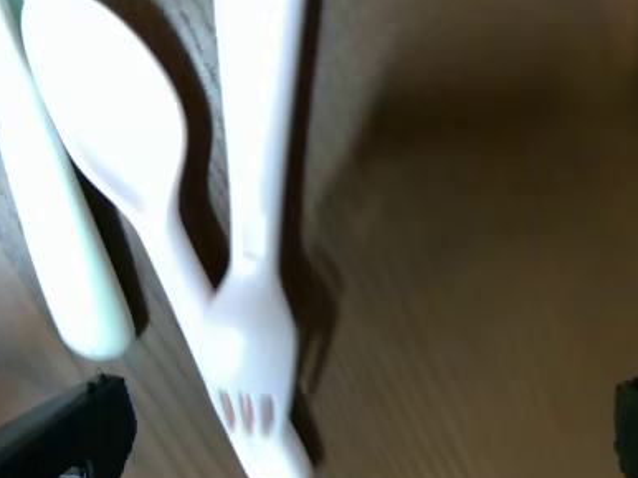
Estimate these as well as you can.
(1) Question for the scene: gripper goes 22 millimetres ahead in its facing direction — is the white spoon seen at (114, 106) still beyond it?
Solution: Yes
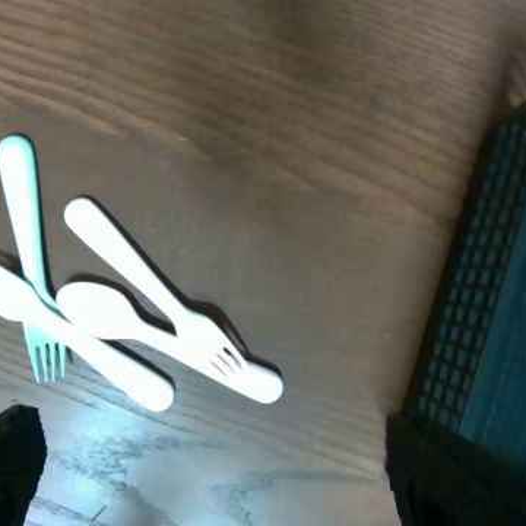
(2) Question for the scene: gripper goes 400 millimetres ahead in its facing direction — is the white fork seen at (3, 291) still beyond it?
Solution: No
